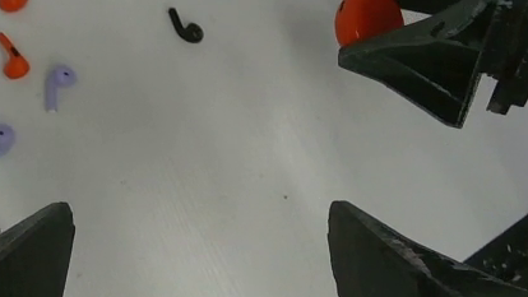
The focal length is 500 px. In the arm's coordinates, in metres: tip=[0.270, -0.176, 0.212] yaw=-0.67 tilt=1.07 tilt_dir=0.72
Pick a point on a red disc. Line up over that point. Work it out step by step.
Red disc: at (369, 13)
Going straight down, the gripper lands at: (107, 222)
Gap right in the picture ≈ 0.136 m
Gap up in the picture ≈ 0.120 m
Picture right, in the arm's axes = (cos(yaw), sin(yaw)) = (cos(-0.67), sin(-0.67)) = (0.784, -0.621)
Picture up, in the arm's axes = (-sin(yaw), cos(yaw)) = (0.621, 0.784)
Move = gap right × picture right + gap up × picture up = 0.136 × (0.784, -0.621) + 0.120 × (0.621, 0.784) = (0.181, 0.010) m
Goal = tip + move = (0.270, -0.176) + (0.181, 0.010) = (0.451, -0.166) m
Distance to move = √(0.181² + 0.010²) = 0.181 m
Lined up to begin with (within 0.02 m)? 0.181 ≥ 0.02, so no
